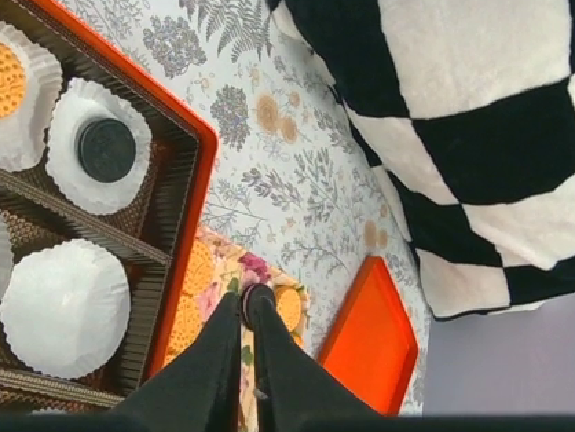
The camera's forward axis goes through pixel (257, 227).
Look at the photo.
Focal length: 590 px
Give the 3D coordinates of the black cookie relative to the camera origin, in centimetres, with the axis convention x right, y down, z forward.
[-11.1, -5.7, 43.0]
